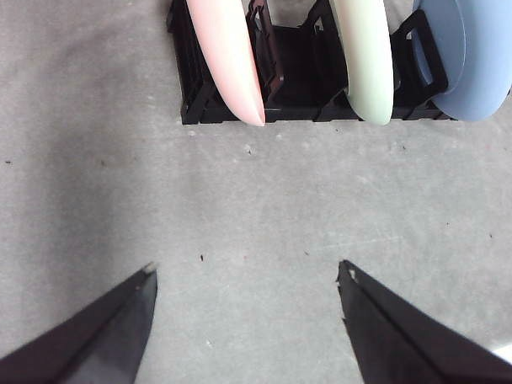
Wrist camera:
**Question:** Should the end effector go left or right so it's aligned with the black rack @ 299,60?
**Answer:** To line up with the black rack @ 299,60, the gripper must shift right.

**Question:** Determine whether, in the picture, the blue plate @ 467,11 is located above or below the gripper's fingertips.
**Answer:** The blue plate @ 467,11 appears above the gripper's fingertips in the picture.

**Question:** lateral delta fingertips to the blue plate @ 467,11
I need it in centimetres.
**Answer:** To line the gripper up with the blue plate @ 467,11, it needs to move 20.6 centimetres to the right.

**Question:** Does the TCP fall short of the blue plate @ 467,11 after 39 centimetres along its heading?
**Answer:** No.

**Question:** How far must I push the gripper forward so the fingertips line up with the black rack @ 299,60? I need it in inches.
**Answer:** Depth-wise, along the approach, the black rack @ 299,60 lies in front of the fingers by 14.7 inches.

